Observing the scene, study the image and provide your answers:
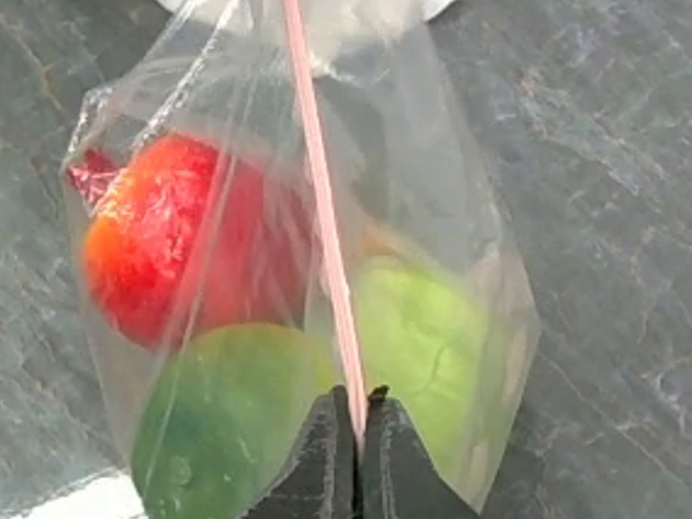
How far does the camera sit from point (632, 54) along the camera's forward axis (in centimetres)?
58.0

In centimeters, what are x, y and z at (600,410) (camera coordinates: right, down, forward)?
(12.6, 7.4, 46.3)

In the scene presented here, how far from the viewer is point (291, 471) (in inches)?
4.43

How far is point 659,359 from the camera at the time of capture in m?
0.479

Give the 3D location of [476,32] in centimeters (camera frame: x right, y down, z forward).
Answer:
(7.9, -13.7, 57.8)

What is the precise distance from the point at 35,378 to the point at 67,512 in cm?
6.7

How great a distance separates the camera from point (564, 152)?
0.539 m

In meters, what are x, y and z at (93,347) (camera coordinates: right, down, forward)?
(-0.119, 0.042, 0.455)

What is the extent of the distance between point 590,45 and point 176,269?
371 millimetres

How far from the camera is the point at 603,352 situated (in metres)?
0.478

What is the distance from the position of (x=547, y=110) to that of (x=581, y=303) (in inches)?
4.92

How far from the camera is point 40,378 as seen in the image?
450 millimetres

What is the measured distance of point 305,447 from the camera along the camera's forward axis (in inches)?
4.84

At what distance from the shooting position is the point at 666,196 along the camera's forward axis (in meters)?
0.529

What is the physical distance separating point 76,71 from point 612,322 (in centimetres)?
32.4

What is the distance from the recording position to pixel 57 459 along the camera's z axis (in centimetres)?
43.2

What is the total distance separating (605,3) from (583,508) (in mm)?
325

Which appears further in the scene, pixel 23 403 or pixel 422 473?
pixel 23 403

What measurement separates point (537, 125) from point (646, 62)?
0.091m
